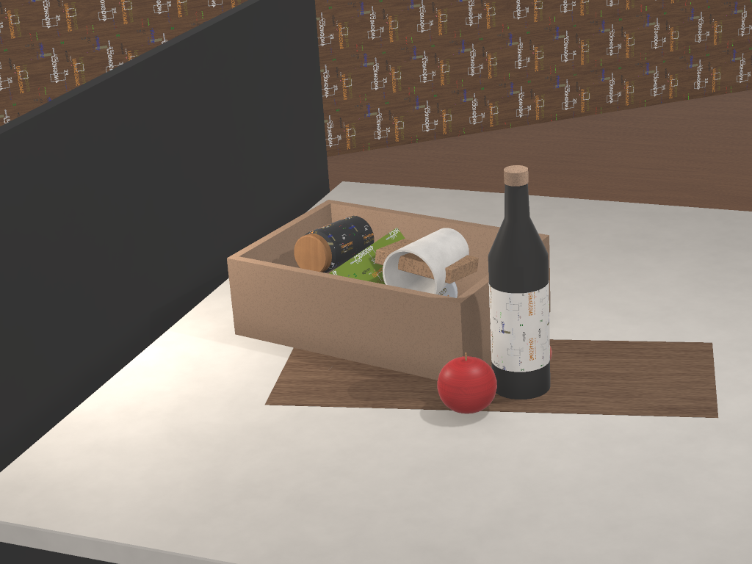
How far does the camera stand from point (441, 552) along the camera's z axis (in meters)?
1.585

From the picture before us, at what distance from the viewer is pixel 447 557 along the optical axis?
1575 millimetres

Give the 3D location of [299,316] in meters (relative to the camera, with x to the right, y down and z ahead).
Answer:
(-0.107, 0.048, 2.051)

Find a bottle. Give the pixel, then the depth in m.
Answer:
[519,297], 1.837 m

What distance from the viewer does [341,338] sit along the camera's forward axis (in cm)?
202.3

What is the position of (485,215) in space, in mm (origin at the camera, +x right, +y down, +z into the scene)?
(188, -114, 2516)

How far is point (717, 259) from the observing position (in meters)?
2.277

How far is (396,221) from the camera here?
2.212 metres

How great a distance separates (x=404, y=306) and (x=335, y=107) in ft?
10.554

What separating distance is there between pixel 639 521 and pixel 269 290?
2.219 ft

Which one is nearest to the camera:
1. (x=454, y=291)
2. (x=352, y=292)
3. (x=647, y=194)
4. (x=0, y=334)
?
(x=0, y=334)

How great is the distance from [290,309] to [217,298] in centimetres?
23.8

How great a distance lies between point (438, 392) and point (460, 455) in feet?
0.372

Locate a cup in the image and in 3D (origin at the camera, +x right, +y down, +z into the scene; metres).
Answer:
(434, 255), at (0.080, -0.037, 2.005)

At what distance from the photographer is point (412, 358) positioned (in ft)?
6.458

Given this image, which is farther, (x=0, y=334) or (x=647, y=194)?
(x=647, y=194)

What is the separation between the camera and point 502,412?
186.6 centimetres

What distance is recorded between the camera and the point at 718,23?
5.434 metres

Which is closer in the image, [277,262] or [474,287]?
[474,287]
